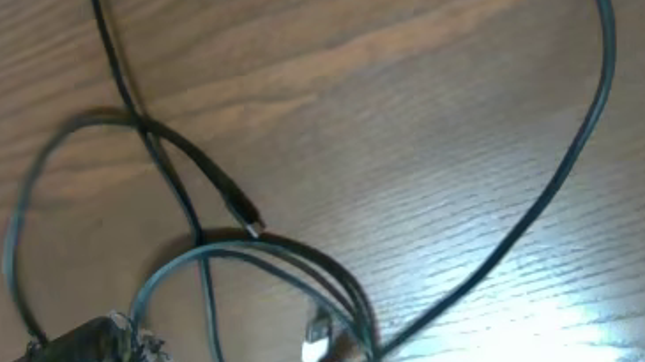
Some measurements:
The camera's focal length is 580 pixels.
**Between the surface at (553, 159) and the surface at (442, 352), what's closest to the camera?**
The surface at (553, 159).

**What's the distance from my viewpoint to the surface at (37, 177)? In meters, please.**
About 0.379 meters.

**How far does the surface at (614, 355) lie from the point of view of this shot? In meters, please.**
About 0.273 meters.

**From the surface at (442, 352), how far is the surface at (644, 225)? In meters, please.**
About 0.125 meters.

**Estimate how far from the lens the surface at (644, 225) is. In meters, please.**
About 0.255 meters.

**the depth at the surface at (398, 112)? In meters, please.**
About 0.287 meters.

